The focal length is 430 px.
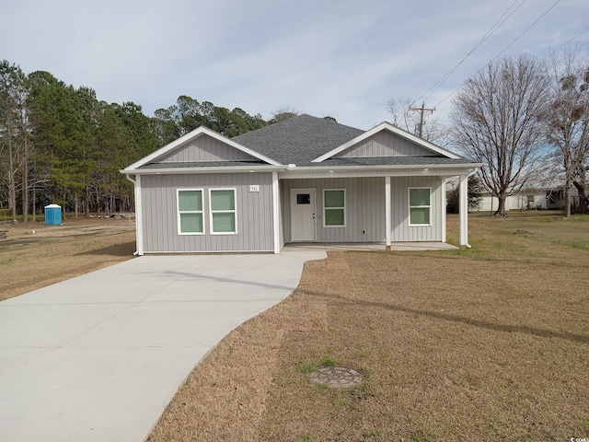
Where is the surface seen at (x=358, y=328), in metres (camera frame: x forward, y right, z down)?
(5.37, 0.79, 1.33)

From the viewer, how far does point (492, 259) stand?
11602 mm

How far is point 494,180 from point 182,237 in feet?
108

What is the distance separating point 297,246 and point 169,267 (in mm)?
5307

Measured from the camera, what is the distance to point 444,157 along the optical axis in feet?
44.9

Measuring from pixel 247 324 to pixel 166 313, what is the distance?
143 cm

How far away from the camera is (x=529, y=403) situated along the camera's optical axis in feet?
10.9

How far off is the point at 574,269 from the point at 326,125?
11.9m

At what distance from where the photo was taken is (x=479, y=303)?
658 cm

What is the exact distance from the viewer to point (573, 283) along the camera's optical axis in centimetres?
807

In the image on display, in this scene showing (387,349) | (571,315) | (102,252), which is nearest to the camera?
(387,349)

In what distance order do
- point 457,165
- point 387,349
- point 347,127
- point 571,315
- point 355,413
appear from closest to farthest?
1. point 355,413
2. point 387,349
3. point 571,315
4. point 457,165
5. point 347,127

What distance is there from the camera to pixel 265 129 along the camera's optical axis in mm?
19484

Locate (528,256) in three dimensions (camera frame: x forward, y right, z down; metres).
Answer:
(12.15, 6.58, 0.99)

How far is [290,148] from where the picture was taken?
16.2m

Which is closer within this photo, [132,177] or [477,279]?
[477,279]

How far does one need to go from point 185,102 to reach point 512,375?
230 ft

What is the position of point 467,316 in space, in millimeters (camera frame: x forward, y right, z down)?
(5840, 2341, 1286)

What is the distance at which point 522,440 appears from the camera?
2822 millimetres

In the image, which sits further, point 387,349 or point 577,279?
point 577,279

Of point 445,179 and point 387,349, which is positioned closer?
point 387,349

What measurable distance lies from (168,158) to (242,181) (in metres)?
2.57

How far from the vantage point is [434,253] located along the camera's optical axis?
12625mm
